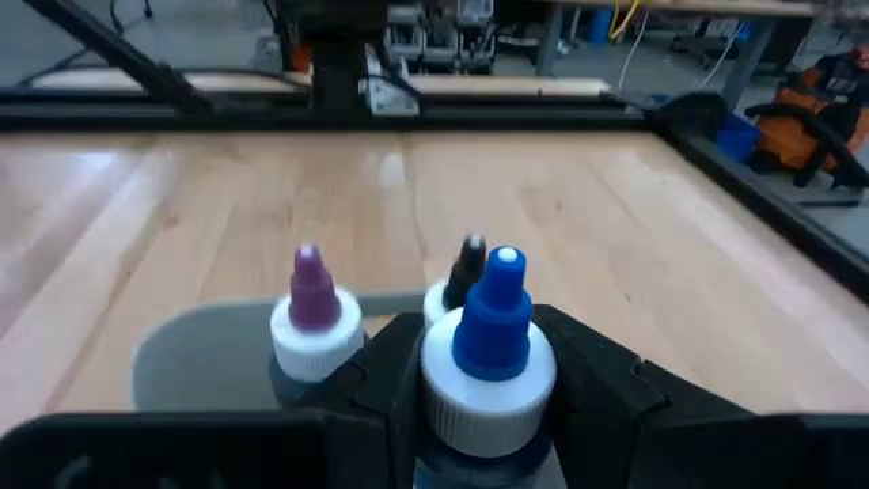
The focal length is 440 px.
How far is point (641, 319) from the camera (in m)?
0.278
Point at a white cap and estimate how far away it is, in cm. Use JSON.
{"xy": [469, 397], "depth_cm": 7.7}
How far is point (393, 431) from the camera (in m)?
0.065
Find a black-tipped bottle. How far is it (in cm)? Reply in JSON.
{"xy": [469, 265], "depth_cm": 12.5}
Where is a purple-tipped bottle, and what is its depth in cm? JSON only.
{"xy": [314, 315], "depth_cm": 12.6}
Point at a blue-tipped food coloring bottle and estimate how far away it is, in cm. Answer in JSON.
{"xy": [492, 356], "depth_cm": 7.7}
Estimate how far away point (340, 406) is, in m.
0.060
